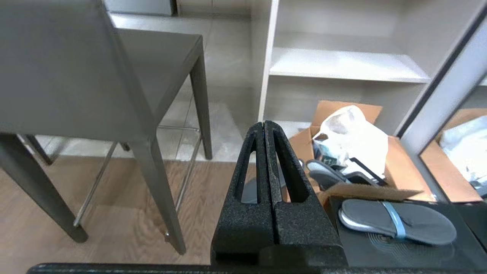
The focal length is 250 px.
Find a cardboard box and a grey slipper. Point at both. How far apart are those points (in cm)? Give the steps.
Cardboard box: at (405, 180), depth: about 82.7 cm
Grey slipper: at (400, 220), depth: about 64.2 cm
Gap across the image: about 15.1 cm
Depth gap = 82.7 - 64.2 = 18.5 cm
Straight-line distance = sqrt(gap across the image^2 + depth gap^2) = sqrt(15.1^2 + 18.5^2) = 23.9 cm
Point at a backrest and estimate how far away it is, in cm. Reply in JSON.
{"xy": [71, 94], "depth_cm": 36.2}
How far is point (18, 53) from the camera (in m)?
0.317
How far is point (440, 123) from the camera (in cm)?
80.6
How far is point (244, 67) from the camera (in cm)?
172.3
